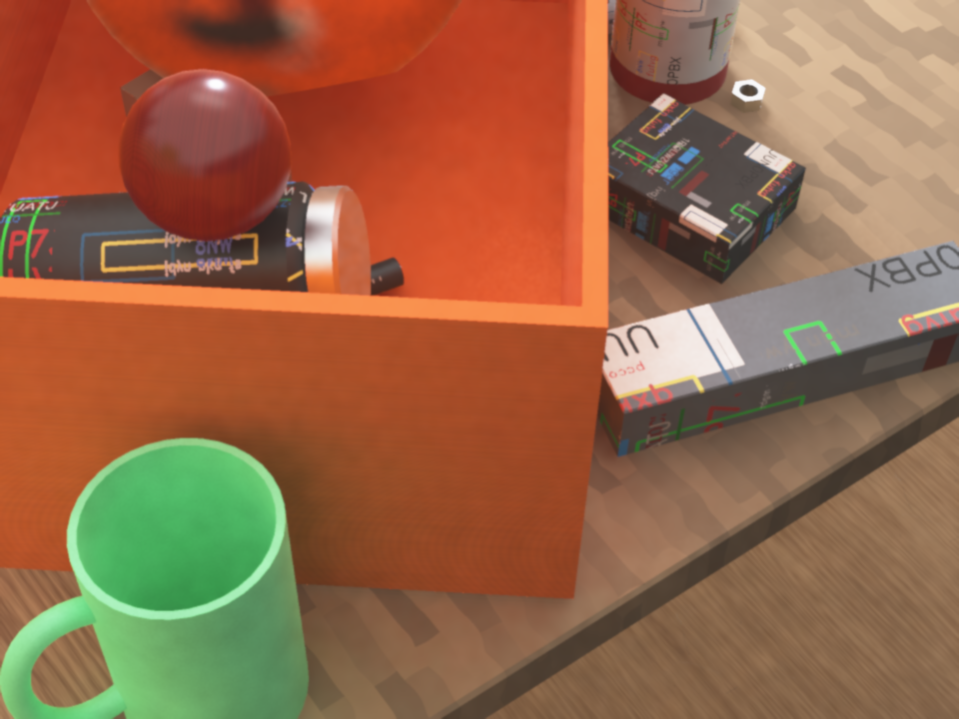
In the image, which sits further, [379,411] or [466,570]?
[466,570]

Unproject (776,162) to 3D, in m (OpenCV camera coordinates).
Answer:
(0.147, -0.098, 0.748)

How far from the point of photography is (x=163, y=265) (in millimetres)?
616

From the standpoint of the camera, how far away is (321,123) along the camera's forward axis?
799mm

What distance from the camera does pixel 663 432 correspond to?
2.180 feet

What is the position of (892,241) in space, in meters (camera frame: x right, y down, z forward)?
(0.207, -0.059, 0.756)

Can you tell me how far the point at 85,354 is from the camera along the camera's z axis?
20.23 inches

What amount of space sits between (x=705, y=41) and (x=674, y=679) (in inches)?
34.80

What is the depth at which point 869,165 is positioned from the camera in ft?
2.595

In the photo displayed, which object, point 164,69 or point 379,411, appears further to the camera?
point 164,69

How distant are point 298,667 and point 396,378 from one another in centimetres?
12.6

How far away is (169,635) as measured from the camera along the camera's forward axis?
19.34 inches

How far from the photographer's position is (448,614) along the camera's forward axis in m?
0.615

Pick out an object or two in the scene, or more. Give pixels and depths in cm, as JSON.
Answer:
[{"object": "ball", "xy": [204, 155], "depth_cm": 56.0}]

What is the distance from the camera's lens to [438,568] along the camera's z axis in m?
0.607

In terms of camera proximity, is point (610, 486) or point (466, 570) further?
point (610, 486)

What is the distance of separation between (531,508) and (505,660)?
2.82 inches

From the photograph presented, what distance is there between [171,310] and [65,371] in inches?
2.16
